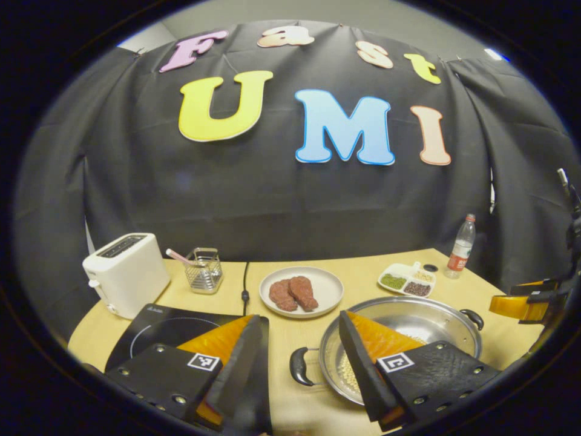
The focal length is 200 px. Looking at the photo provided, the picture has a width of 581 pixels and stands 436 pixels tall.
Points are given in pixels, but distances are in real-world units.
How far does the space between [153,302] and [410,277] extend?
729 millimetres

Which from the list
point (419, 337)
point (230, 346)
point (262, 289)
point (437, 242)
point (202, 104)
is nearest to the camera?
point (230, 346)

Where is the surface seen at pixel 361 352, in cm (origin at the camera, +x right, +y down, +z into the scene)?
(3.9, 8.7, 8.0)

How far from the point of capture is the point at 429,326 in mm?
243

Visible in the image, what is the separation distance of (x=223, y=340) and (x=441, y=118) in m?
1.07

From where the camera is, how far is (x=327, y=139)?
1.961 ft

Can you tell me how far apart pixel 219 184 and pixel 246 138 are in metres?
0.19

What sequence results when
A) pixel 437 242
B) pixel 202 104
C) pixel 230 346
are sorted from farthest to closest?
1. pixel 437 242
2. pixel 202 104
3. pixel 230 346

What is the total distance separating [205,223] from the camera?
2.108 feet

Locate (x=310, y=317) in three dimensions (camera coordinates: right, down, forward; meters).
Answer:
(0.040, 0.236, 0.356)

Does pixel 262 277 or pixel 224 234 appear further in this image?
pixel 224 234

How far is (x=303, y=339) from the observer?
0.31m

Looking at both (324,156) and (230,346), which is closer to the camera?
(230,346)

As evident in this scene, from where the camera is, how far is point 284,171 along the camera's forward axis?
24.37 inches

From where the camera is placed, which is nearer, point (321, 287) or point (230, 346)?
point (230, 346)

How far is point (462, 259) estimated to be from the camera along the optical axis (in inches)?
16.05

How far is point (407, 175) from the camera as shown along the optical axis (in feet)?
2.11

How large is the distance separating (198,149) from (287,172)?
31.8 centimetres

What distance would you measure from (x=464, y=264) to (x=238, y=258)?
0.80 m

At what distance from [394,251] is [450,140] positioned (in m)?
0.67

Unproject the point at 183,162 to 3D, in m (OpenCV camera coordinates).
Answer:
(-0.372, -0.217, 0.569)

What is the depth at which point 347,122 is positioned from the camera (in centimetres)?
58.0

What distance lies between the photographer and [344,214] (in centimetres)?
67.9
